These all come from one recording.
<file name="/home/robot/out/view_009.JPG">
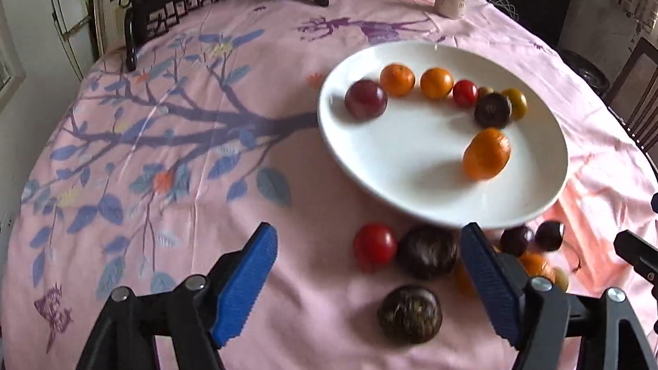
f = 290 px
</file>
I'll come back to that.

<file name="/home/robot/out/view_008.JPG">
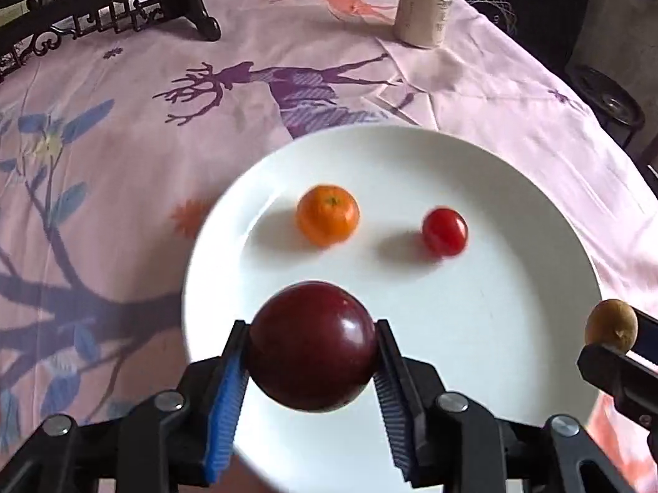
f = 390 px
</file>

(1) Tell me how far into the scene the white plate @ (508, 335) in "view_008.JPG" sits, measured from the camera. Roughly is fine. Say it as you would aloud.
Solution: twenty-one centimetres
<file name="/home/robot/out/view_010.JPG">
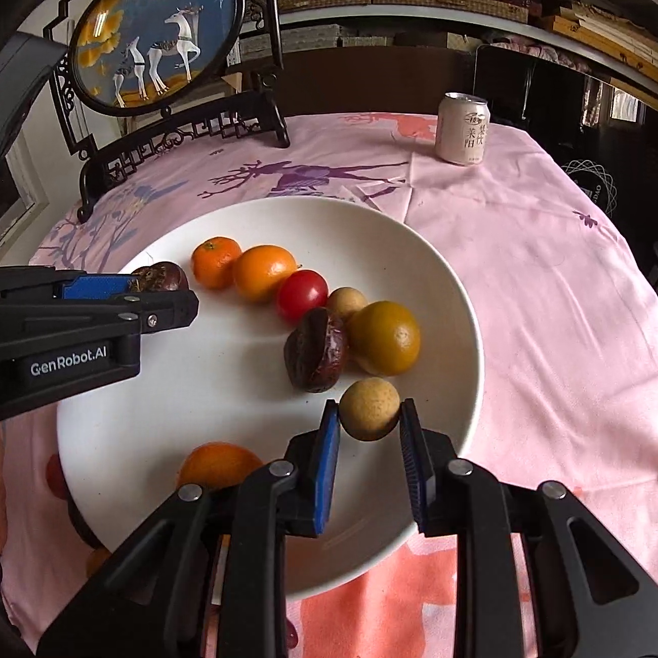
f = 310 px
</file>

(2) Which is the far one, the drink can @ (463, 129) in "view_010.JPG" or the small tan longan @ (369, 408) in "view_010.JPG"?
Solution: the drink can
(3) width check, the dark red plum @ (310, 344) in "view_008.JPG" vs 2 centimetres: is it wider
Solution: yes
